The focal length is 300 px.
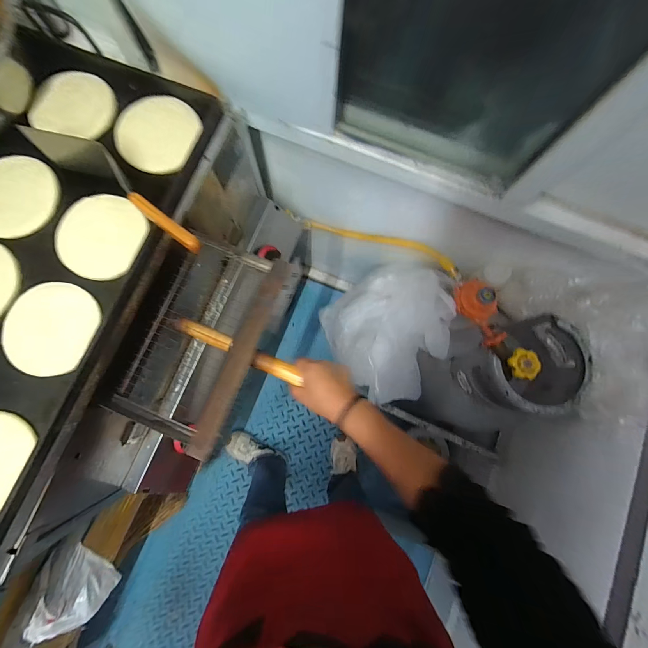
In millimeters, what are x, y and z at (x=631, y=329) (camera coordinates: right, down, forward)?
(492, 8, 476)

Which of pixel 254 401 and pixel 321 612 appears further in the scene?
pixel 254 401

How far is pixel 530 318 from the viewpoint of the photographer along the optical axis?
63.8 cm

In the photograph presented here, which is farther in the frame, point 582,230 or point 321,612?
point 582,230

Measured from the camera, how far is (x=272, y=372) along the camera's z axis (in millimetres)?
424

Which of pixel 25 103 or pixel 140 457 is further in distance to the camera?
pixel 140 457

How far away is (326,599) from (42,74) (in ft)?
3.012

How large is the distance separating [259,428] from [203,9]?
1.131 metres

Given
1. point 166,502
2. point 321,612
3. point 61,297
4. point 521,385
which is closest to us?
point 61,297

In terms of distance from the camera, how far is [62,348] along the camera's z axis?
1.269 feet

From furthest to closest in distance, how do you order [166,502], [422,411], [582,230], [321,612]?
[166,502] → [422,411] → [582,230] → [321,612]

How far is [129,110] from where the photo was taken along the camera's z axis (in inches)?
18.22

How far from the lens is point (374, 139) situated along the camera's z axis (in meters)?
0.487

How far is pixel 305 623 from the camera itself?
0.439 meters

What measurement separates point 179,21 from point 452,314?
673mm

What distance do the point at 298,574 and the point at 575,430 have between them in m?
0.544

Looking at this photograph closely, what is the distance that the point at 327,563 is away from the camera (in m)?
0.501

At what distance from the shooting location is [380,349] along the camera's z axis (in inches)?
27.35

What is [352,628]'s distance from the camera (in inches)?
16.33

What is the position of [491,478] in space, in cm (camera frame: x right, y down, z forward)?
(47.3, 43.6, 83.7)

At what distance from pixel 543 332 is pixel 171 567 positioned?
1.466m

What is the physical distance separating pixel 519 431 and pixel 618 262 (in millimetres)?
386

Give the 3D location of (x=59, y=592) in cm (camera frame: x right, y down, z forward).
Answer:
(-46.5, 47.3, 52.3)
